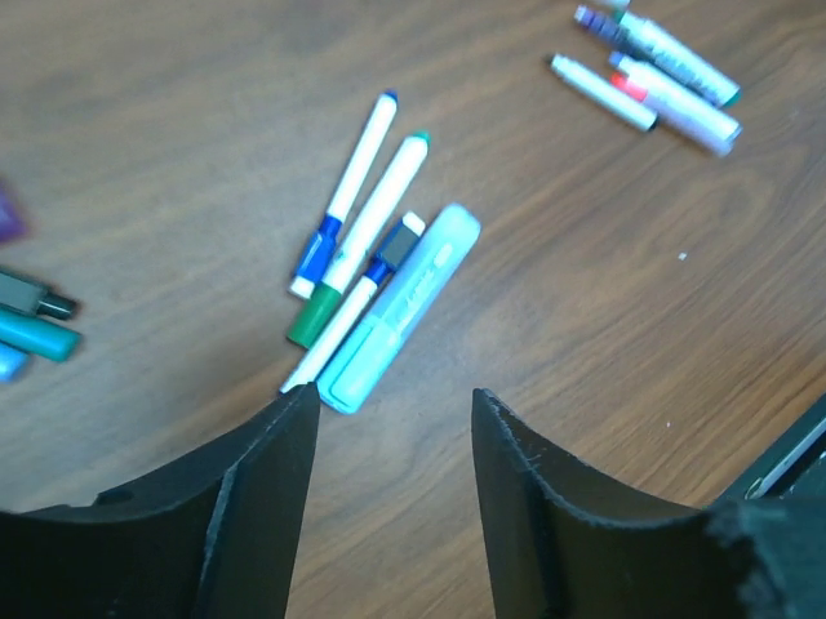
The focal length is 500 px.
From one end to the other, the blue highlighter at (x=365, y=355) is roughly 11.8 centimetres.
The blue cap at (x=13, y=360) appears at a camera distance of 19.1 centimetres.
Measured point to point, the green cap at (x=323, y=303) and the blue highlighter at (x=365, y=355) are 3.1 centimetres apart.
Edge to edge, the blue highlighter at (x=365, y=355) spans 2.2 centimetres.
